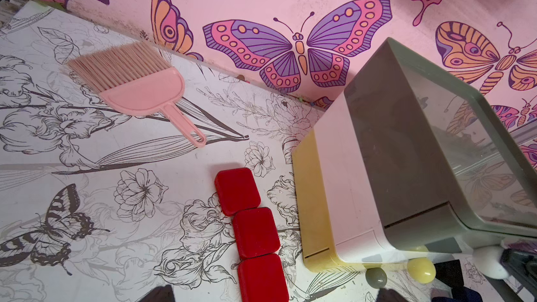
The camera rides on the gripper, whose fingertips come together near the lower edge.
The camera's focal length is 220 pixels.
Query: The white knob at (x=487, y=264) within 10cm of the fingers' ends?
Result: no
